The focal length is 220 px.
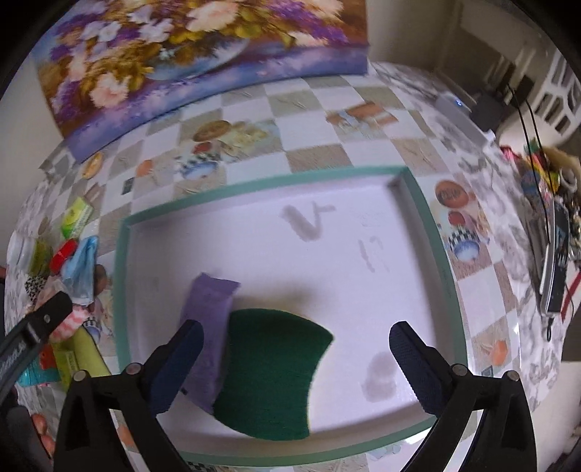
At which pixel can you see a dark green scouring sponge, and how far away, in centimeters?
(271, 370), 13.4 centimeters

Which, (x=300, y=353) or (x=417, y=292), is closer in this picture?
(x=300, y=353)

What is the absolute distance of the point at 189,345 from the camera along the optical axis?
3.41 inches

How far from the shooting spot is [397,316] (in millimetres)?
168

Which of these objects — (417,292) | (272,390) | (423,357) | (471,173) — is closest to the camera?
(423,357)

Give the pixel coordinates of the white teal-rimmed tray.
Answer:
(262, 184)

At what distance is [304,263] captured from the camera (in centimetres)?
18.5

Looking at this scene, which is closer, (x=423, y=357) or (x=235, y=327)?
(x=423, y=357)

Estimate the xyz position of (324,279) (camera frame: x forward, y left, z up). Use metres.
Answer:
(0.181, -0.025, -0.019)

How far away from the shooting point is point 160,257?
19.1 centimetres

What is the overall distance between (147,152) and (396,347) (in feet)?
1.160

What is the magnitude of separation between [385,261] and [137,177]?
0.310 m

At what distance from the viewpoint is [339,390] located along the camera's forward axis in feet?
0.502

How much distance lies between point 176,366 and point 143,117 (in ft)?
1.294

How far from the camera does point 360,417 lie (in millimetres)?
144

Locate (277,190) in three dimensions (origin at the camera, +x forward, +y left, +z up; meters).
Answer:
(0.194, 0.015, 0.059)

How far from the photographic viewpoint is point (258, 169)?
219 millimetres

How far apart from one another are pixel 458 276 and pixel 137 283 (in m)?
0.321

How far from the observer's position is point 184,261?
0.189 metres
